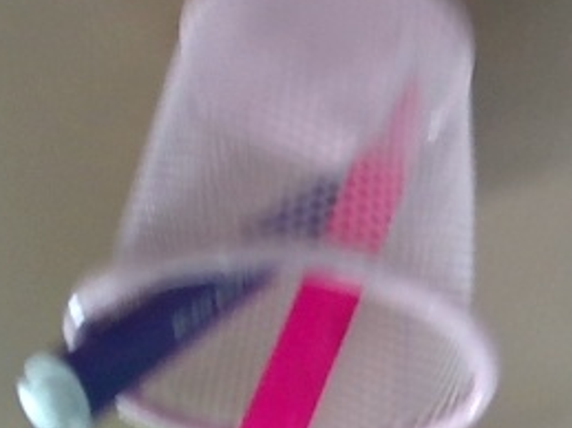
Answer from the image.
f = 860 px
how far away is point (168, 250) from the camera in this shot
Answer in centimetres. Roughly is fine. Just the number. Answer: 17
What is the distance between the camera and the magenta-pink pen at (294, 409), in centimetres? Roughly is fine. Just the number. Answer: 20
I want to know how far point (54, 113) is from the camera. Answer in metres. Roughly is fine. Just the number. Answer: 0.27
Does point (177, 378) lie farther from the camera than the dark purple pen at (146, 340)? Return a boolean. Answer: True
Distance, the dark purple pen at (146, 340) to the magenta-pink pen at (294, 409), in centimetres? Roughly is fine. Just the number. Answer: 4
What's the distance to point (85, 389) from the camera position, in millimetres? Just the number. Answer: 172
